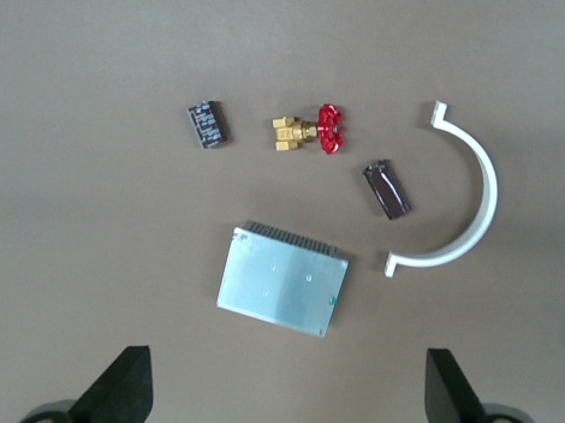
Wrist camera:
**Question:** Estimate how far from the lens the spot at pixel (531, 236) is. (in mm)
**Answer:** The depth is 504 millimetres.

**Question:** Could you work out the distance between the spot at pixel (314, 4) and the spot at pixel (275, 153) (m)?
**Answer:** roughly 0.162 metres

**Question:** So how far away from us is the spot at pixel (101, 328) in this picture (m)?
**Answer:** I'd say 0.621 metres.

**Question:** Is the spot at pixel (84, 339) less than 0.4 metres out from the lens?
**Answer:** No

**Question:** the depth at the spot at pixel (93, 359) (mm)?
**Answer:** Roughly 637 millimetres.

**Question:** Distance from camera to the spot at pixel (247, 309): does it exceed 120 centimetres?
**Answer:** No

